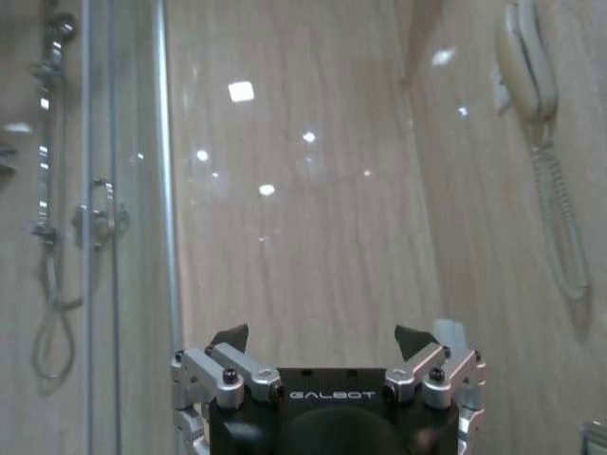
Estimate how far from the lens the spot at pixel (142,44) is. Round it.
I'd say 143 cm.
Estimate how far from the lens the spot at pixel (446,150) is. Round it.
I'd say 114 cm.
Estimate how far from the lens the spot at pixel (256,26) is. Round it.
I'd say 147 cm.
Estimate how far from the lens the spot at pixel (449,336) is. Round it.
I'd say 114 cm.
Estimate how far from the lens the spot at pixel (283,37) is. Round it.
I'd say 146 cm.
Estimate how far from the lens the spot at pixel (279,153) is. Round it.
I'd say 138 cm.
